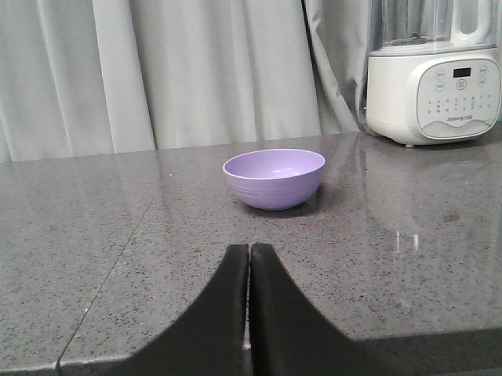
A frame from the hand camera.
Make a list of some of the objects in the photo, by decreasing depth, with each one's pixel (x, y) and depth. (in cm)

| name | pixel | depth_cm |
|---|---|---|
| white curtain | [78, 77] | 85.6 |
| white blender | [434, 74] | 66.1 |
| purple bowl | [274, 179] | 45.5 |

